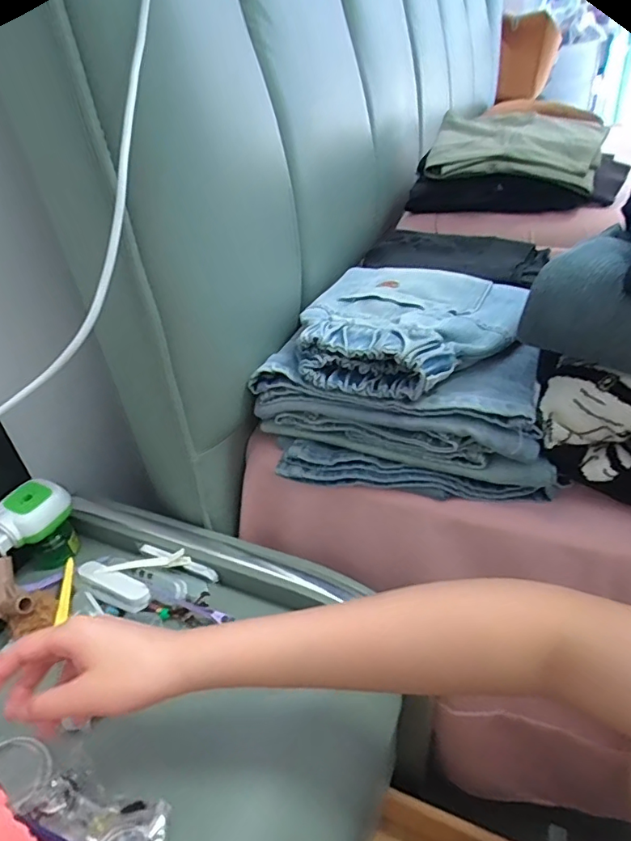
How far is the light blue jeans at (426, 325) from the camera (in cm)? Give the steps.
Opposite edges: (299, 322), (515, 340)
Real size ~ 20.7 cm
Size in pixels = sqrt((515 - 299)**2 + (340 - 322)**2) = 217 px
Focal length ~ 520 px
Depth = focal length * real size / size in pixels = 520 * 20.7 / 217 = 49.6 cm
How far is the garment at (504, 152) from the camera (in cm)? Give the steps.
Opposite edges: (434, 140), (601, 157)
Real size ~ 24.1 cm
Size in pixels = sqrt((601 - 434)**2 + (157 - 140)**2) = 168 px
Depth = focal length * real size / size in pixels = 520 * 24.1 / 168 = 74.6 cm
